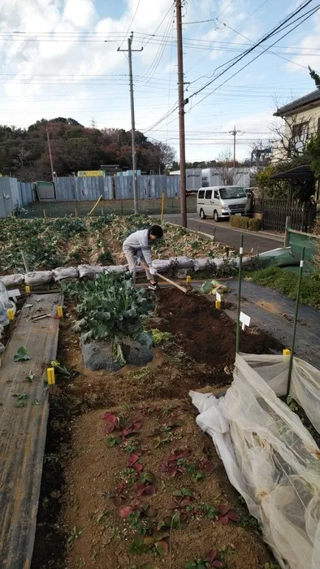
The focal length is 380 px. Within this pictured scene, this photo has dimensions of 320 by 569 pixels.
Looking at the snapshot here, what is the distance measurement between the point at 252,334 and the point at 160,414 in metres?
2.36

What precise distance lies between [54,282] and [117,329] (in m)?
4.54

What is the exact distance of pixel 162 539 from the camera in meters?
2.21

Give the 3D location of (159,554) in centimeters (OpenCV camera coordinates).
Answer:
(0, 152, 213)

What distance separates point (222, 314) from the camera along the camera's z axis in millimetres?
6199

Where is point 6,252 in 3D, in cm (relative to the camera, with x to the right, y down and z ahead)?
(-454, -95, 1126)

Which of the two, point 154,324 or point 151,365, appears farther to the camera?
point 154,324

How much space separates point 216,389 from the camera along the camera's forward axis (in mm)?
3938

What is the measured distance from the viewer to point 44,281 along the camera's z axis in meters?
8.15

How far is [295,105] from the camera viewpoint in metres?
17.1

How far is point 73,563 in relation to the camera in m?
2.18

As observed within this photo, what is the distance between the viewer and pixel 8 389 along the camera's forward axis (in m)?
3.99

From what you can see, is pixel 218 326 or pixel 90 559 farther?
pixel 218 326

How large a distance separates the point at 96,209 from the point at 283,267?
78.3 feet

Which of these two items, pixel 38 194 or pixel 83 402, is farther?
pixel 38 194

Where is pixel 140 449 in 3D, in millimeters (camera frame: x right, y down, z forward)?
(-148, 1283, 2945)

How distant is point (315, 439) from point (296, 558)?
1.23 meters

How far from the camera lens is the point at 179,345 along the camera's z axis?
5.04 meters

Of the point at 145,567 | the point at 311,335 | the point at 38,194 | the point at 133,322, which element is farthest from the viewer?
the point at 38,194

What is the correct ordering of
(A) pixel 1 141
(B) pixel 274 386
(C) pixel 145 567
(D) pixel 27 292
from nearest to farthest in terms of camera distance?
(C) pixel 145 567 < (B) pixel 274 386 < (D) pixel 27 292 < (A) pixel 1 141

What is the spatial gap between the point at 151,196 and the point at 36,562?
127ft

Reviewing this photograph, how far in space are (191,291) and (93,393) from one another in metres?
4.00

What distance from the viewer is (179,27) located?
14.8 m
